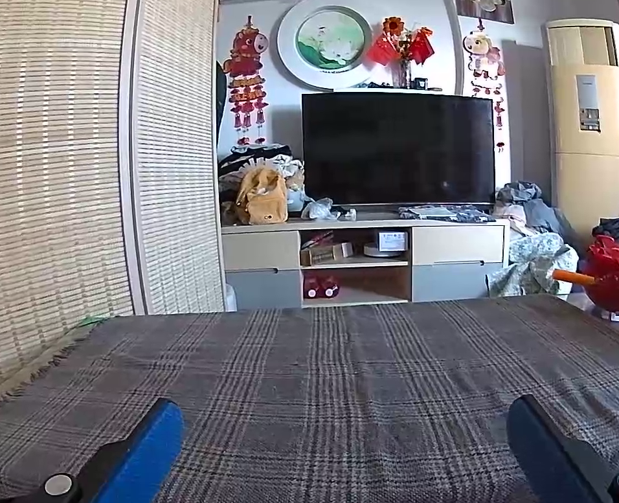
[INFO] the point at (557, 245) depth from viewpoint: 1.71 meters
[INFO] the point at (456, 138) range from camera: 2.07 meters
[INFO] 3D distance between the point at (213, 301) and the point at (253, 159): 0.89 meters
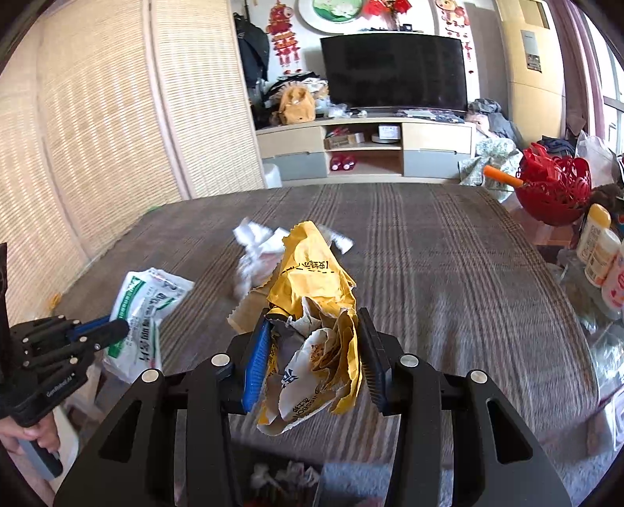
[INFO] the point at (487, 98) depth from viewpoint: 1.23 meters
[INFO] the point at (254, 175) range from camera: 1.15 meters
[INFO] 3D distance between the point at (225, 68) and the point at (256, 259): 1.04 meters
